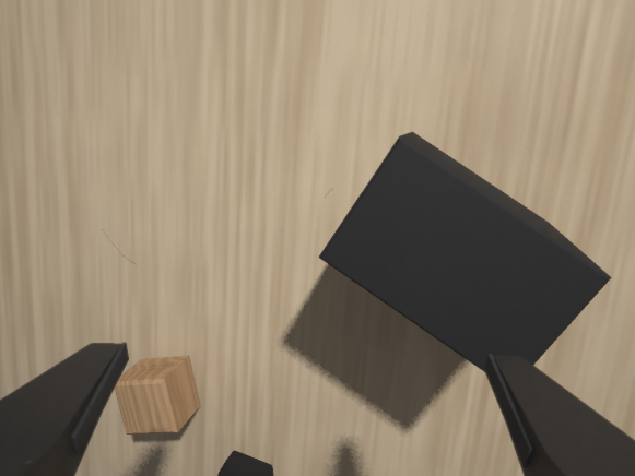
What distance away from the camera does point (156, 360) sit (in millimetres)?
245

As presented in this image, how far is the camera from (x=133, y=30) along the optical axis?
0.218 meters

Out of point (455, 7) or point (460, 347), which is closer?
point (460, 347)

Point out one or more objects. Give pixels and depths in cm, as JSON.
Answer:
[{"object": "box", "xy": [461, 257], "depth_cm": 13.2}, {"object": "block", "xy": [157, 395], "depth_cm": 22.4}]

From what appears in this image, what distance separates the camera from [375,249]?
13.7 cm

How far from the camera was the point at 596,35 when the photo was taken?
0.590 feet

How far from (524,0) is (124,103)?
168 millimetres

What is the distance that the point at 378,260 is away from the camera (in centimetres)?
13.7

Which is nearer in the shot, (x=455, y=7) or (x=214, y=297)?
(x=455, y=7)

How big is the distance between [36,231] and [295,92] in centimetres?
14.6

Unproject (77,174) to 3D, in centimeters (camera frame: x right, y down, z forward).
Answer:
(-11.2, -3.0, 23.9)

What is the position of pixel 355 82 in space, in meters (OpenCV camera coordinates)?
(0.015, -0.062, 0.202)

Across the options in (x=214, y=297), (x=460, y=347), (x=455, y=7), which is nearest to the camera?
(x=460, y=347)

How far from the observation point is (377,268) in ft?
0.452

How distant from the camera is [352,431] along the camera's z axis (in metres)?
0.236

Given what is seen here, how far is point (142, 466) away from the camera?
0.878ft

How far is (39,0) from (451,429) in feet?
0.856

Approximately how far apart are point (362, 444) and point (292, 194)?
4.71 inches
